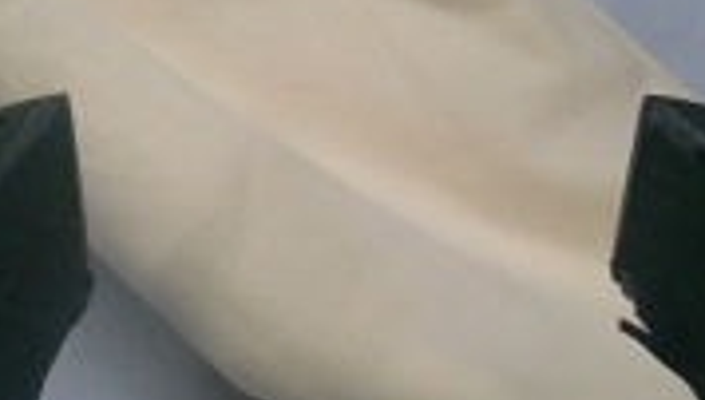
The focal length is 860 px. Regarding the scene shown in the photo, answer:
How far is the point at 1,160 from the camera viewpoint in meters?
0.088

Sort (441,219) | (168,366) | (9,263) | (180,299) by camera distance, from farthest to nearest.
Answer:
(441,219) → (168,366) → (180,299) → (9,263)

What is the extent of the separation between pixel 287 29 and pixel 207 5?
0.061 feet

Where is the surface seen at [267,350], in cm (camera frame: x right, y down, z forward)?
(-1.5, 2.5, 14.2)

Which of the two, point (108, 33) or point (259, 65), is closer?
point (108, 33)

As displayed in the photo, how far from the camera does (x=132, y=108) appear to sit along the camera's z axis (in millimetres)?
152

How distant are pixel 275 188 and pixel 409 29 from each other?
0.226ft

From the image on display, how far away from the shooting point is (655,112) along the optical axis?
0.353 feet

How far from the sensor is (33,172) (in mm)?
94

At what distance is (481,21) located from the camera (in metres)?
0.208

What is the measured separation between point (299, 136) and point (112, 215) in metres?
0.055

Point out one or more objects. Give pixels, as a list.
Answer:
- cloth [346, 160]

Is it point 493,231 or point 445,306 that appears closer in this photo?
point 445,306

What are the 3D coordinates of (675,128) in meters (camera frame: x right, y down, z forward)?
(0.037, -0.008, 0.104)

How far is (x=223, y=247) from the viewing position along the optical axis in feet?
0.476

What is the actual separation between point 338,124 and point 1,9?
0.246 feet

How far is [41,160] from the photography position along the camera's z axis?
0.318 feet

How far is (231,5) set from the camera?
0.623ft
